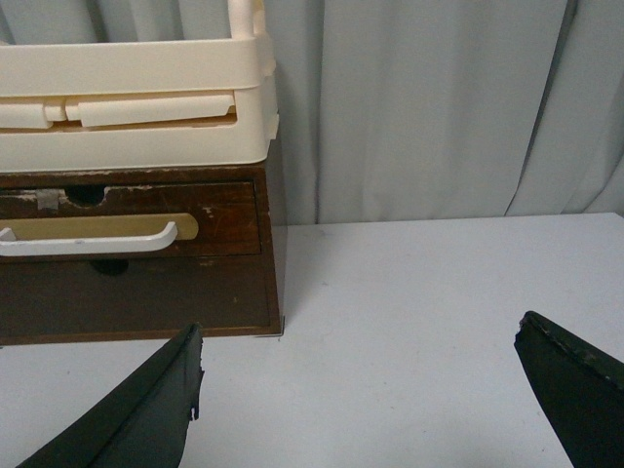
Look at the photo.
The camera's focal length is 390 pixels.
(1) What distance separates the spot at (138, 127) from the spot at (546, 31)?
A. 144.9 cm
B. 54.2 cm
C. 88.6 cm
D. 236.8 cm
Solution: B.
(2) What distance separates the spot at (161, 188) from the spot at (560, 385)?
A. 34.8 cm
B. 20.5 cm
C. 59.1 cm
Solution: A.
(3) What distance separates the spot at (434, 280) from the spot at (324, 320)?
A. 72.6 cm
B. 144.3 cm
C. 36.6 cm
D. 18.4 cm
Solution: D.
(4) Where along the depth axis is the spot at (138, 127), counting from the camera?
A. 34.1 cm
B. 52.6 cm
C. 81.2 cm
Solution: A.
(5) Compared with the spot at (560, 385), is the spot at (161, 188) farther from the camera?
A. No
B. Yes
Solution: B.
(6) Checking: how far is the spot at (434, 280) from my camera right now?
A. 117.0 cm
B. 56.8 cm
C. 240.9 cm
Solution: B.
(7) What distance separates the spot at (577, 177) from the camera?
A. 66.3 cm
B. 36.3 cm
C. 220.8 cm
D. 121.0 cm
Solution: A.
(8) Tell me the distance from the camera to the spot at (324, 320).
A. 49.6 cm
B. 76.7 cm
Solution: A.
